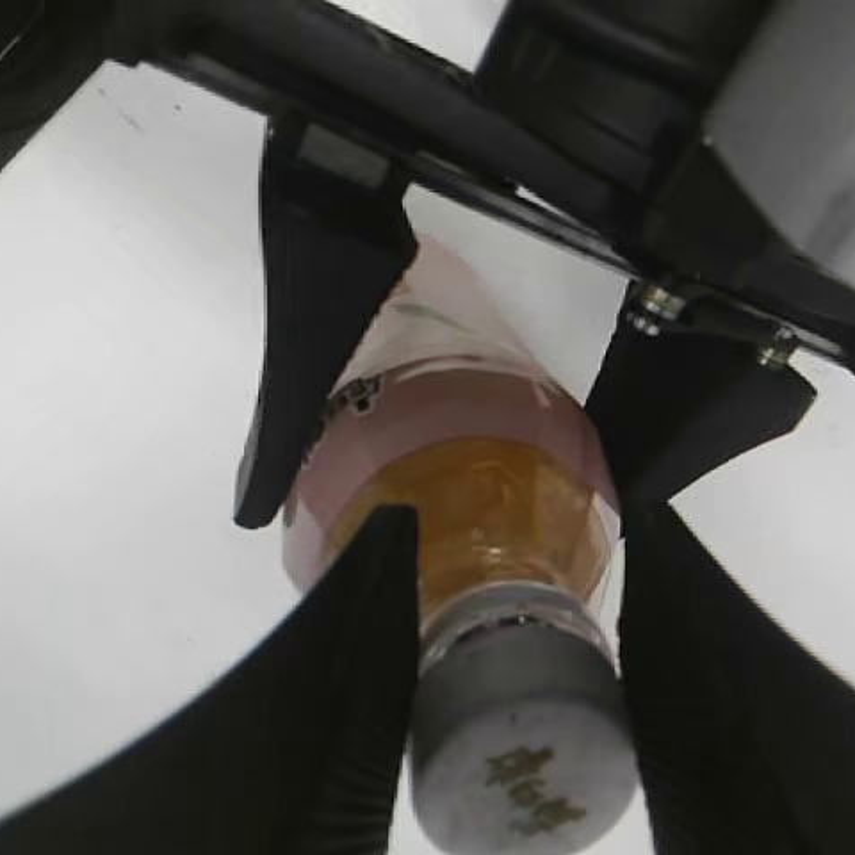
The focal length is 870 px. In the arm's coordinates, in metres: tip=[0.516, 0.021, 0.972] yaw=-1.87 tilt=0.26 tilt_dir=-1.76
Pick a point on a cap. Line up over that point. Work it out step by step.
Cap: pixel (521, 757)
Where the gripper would land: (524, 579)
Error right in the picture ≈ -0.008 m
Error up in the picture ≈ -0.005 m
Picture right, in the arm's axes = (cos(yaw), sin(yaw)) = (cos(-1.87), sin(-1.87)) = (-0.295, -0.956)
Picture up, in the arm's axes = (-sin(yaw), cos(yaw)) = (0.956, -0.295)
Move = error right × picture right + error up × picture up = -0.008 × (-0.295, -0.956) + (-0.005) × (0.956, -0.295) = (-0.002, 0.009) m
Goal = tip + move = (0.516, 0.021) + (-0.002, 0.009) = (0.514, 0.030) m
Distance to move = √((-0.002)² + 0.009²) = 0.009 m
Lined up already (within 0.02 m)? 0.009 < 0.02, so yes
